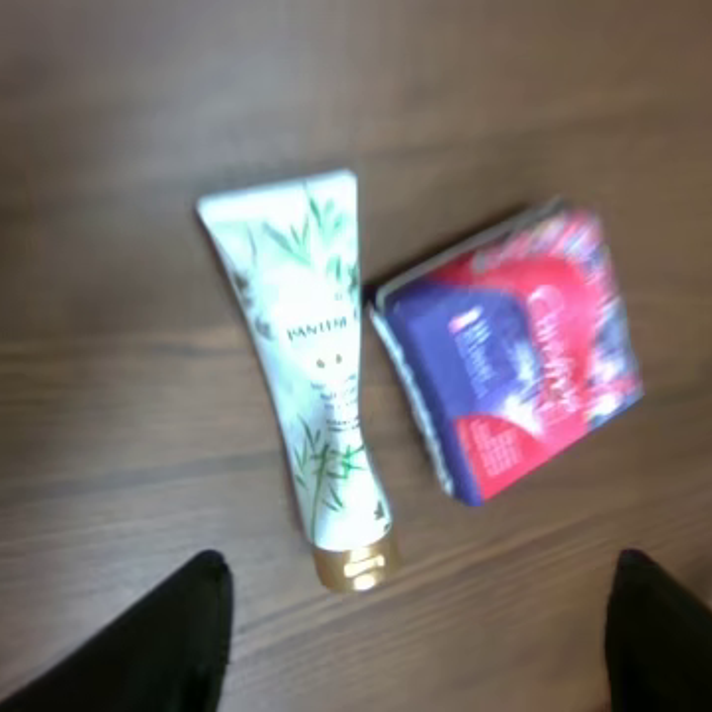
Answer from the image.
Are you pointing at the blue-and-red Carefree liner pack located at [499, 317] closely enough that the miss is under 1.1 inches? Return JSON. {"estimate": false}
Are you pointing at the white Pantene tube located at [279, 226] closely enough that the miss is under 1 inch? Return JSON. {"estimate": false}
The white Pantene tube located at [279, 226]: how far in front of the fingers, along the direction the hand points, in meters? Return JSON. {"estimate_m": 0.234}
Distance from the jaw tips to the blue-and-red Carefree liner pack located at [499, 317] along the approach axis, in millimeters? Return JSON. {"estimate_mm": 227}
